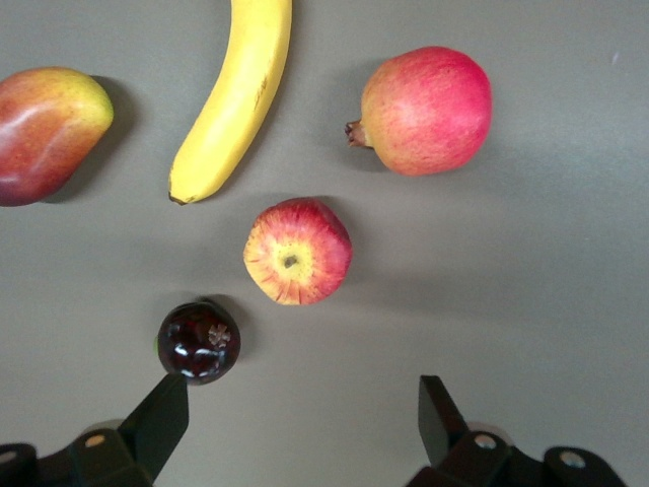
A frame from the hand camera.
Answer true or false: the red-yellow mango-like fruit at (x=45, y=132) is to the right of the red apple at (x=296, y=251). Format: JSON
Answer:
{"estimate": "false"}
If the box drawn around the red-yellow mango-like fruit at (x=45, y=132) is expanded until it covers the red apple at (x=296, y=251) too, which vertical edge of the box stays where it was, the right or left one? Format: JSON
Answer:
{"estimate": "left"}
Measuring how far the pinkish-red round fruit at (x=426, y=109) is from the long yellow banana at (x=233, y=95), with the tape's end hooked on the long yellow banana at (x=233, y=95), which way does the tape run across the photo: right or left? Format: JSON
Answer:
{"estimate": "right"}
